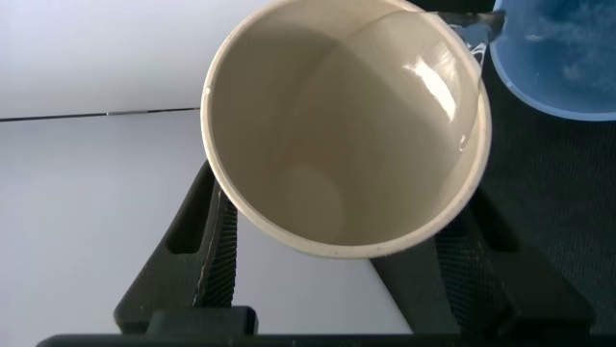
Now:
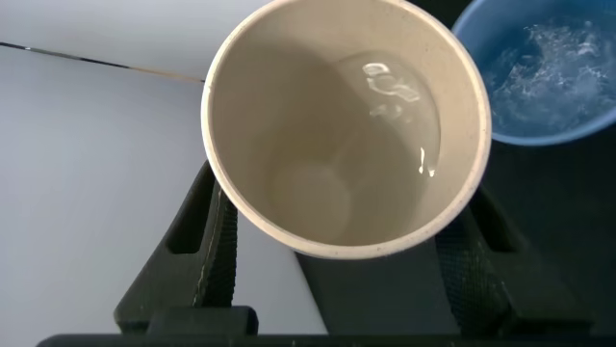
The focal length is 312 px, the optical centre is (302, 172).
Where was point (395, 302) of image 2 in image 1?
hidden
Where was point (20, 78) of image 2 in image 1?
[105, 140]
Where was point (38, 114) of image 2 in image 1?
[122, 168]
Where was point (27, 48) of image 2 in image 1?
[107, 114]
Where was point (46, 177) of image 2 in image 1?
[136, 223]
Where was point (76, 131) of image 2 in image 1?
[153, 177]
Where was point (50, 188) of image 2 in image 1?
[140, 232]
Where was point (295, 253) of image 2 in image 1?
[371, 262]
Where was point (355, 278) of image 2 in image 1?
[439, 283]
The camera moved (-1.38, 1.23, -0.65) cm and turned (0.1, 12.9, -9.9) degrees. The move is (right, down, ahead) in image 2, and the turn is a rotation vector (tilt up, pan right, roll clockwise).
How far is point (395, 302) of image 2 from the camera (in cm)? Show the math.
Match in image 1: hidden, so can't triangulate
Estimated depth: about 29.3 cm
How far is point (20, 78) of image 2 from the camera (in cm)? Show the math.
Match in image 1: (105, 140)
Lens distortion: small
Corrected for the turn = (105, 140) rotated by (-0.1, -12.9, 9.9) degrees = (0, 88)
Shift in x = 0 - 20 = -20 px
Pixels from centre = 0 - 302 = -302 px
Depth = (focal length * move right - pixels from centre * move ahead) / shift = (312 * (-1.38) - (-302) * (-0.65)) / (-20) = (-430.56 - 196.3) / (-20) = -626.86 / (-20) = 31.3 cm
